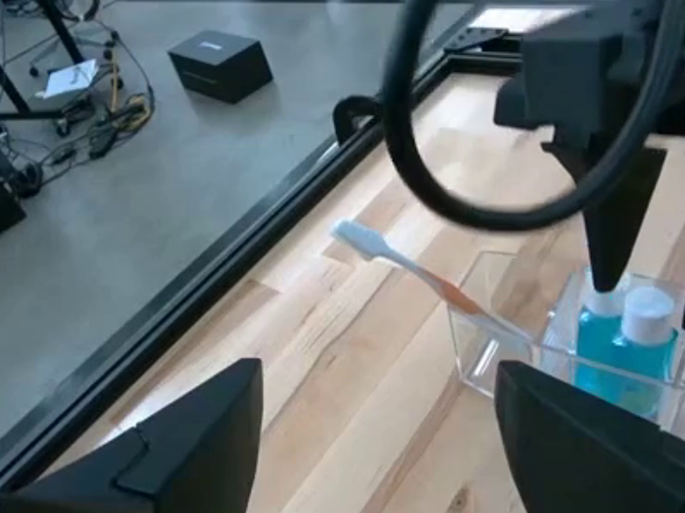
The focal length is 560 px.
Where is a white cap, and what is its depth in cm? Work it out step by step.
Pixel: (651, 305)
Endpoints: (645, 343), (650, 286)
Apparent span = √((650 - 645)² + (343 - 286)²) = 57 px
Actual span ≈ 3.0 cm
Depth = focal length × actual span / apparent span = 560 × 3.0 / 57 = 29.5 cm
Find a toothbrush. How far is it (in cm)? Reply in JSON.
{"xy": [351, 233], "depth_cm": 29.4}
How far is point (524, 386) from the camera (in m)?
0.09
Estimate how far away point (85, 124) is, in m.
3.07
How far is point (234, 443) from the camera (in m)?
0.09
